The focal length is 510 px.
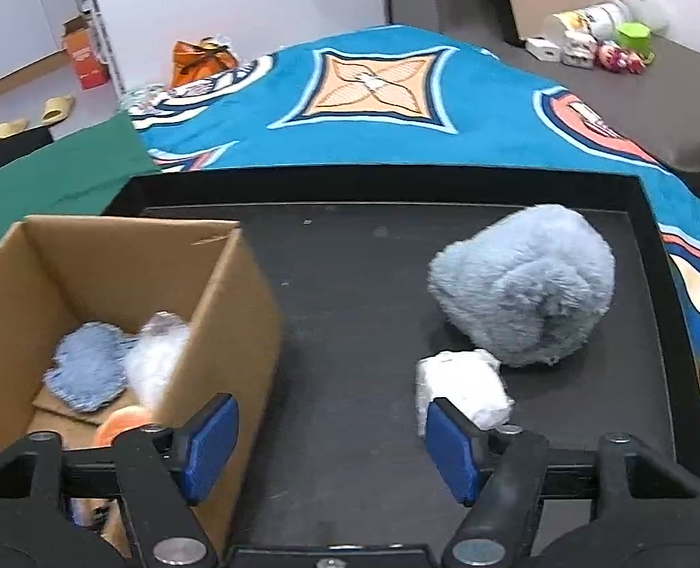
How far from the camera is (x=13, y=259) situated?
9.05 inches

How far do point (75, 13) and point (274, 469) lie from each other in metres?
2.474

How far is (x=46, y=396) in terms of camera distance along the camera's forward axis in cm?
24.9

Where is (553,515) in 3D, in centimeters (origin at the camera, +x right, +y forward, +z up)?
(8.9, 19.2, -10.0)

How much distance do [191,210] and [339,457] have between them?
0.234 meters

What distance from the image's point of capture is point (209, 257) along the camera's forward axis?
8.96 inches

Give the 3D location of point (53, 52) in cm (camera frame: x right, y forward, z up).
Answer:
(-142.8, 197.1, 113.1)

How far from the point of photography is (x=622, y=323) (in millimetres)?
260

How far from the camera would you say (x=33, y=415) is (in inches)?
9.65

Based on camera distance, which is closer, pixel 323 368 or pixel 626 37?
pixel 323 368

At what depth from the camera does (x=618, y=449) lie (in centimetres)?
8.2

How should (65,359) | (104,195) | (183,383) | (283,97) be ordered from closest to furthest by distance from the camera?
1. (183,383)
2. (65,359)
3. (104,195)
4. (283,97)

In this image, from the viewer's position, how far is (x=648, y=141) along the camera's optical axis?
0.420 m

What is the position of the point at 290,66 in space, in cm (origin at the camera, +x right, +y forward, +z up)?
(-6.6, 53.4, 24.6)

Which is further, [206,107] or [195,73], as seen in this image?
[195,73]

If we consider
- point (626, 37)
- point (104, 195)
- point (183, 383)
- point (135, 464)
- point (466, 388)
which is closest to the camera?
point (135, 464)

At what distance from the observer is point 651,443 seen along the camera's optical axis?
213 mm

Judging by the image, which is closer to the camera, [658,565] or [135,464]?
[658,565]

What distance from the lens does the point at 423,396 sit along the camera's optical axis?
23.0cm

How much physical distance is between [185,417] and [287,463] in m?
0.085

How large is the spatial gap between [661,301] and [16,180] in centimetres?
60.8

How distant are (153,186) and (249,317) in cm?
22.2

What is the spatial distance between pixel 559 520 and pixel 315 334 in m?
0.163
